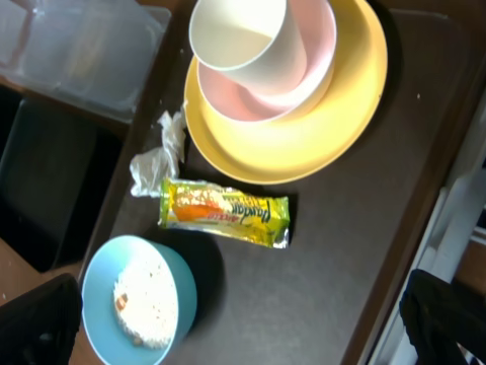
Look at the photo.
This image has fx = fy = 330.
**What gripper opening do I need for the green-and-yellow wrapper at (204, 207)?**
Around 1.7in

